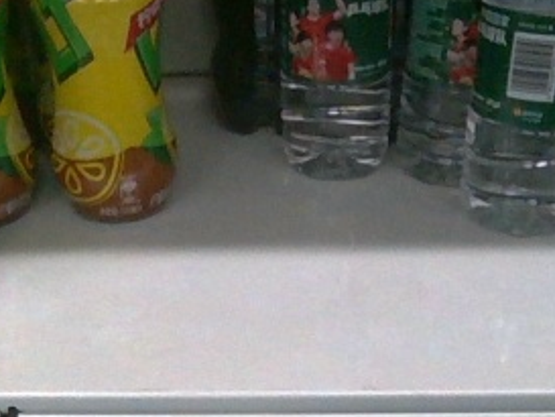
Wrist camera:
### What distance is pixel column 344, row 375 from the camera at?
Somewhere near 32.8 cm.

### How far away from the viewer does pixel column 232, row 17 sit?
Roughly 51.6 cm.

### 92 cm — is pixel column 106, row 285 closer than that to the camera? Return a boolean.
True

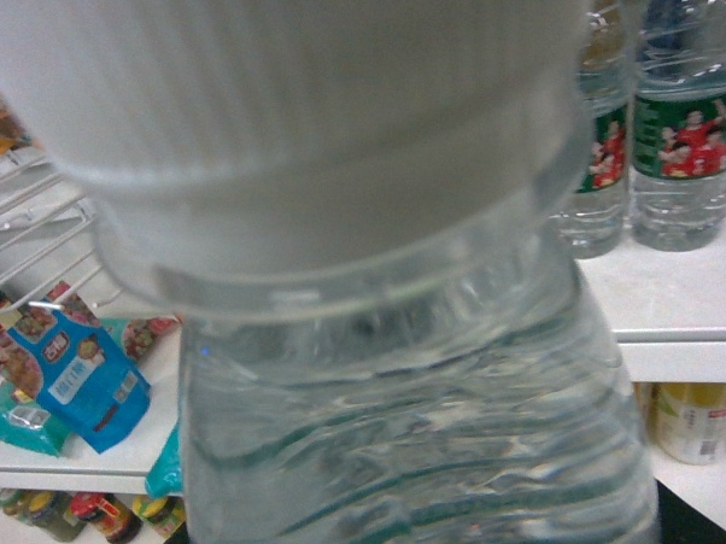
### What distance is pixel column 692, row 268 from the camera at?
Somewhere near 35.2 cm.

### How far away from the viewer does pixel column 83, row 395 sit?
Roughly 63.6 cm.

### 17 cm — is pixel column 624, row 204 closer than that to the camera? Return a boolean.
False

